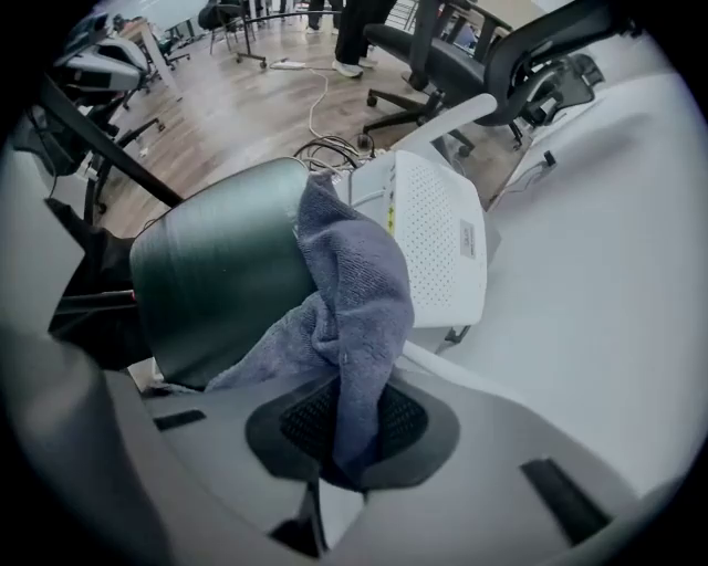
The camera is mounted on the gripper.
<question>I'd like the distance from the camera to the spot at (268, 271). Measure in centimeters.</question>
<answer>10</answer>
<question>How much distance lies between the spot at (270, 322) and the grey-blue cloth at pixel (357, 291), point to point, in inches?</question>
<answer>2</answer>
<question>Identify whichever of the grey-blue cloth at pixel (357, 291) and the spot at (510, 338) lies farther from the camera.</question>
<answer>spot at (510, 338)</answer>
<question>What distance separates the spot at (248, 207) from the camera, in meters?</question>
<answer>0.10</answer>
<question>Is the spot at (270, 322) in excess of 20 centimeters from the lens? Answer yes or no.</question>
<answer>no</answer>
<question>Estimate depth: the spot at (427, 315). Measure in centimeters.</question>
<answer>14</answer>
